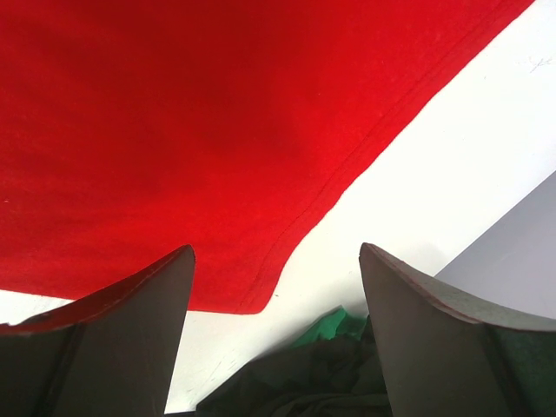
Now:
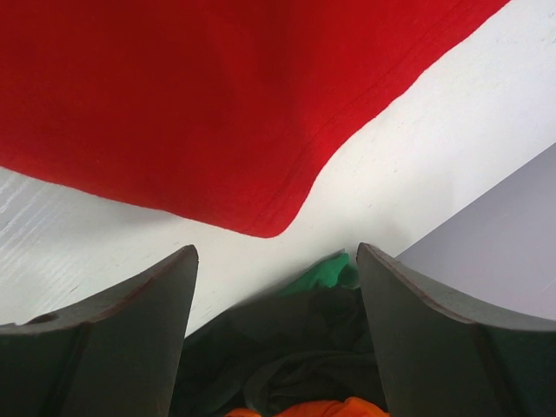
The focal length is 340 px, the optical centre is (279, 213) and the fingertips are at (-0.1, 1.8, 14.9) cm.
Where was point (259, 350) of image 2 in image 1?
[276, 394]
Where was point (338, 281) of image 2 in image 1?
[336, 334]
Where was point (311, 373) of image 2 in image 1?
[317, 412]
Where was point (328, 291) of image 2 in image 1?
[328, 343]
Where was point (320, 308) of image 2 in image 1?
[322, 358]
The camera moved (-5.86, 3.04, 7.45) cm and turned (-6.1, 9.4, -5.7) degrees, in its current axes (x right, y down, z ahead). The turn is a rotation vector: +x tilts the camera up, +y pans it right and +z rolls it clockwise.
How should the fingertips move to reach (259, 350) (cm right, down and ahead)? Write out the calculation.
Same point in image 1: (276, 394)
Lens distortion: small
With the camera's turn undone = (276, 394) rotated by (6.1, -9.4, 5.7) degrees = (205, 349)
Parallax in x = 205 - 259 = -54 px
Pixels from centre = 205 - 279 = -74 px
Depth = (focal length * move right - pixels from centre * move ahead) / parallax = (340 * (-5.86) - (-74) * 7.45) / (-54) = (-1992.4 - (-551.3)) / (-54) = -1441.1 / (-54) = 26.7 cm
Right of the camera = (x - centre x) * depth / focal length = (259 - 279) * 26.7 / 340 = -1.6 cm
Down from the camera = (y - centre y) * depth / focal length = (350 - 213) * 26.7 / 340 = 10.8 cm
From the fingertips = (right, down, depth) - fingertips = (-1.6, 10.8, 26.7) - (-0.1, 1.8, 14.9) = (-1.5, 9.0, 11.8) cm
Between the fingers? no
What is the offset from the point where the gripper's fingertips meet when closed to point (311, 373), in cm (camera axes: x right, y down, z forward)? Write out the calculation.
Same point in image 1: (317, 412)
Lens distortion: small
With the camera's turn undone = (317, 412) rotated by (6.1, -9.4, 5.7) degrees = (243, 366)
Parallax in x = 243 - 311 = -68 px
Pixels from centre = 243 - 279 = -36 px
Depth = (focal length * move right - pixels from centre * move ahead) / parallax = (340 * (-5.86) - (-36) * 7.45) / (-68) = (-1992.4 - (-268.2)) / (-68) = -1724.2 / (-68) = 25.4 cm
Right of the camera = (x - centre x) * depth / focal length = (311 - 279) * 25.4 / 340 = 2.4 cm
Down from the camera = (y - centre y) * depth / focal length = (373 - 213) * 25.4 / 340 = 12.0 cm
From the fingertips = (right, down, depth) - fingertips = (2.4, 12.0, 25.4) - (-0.1, 1.8, 14.9) = (2.5, 10.2, 10.5) cm
Between the fingers? no
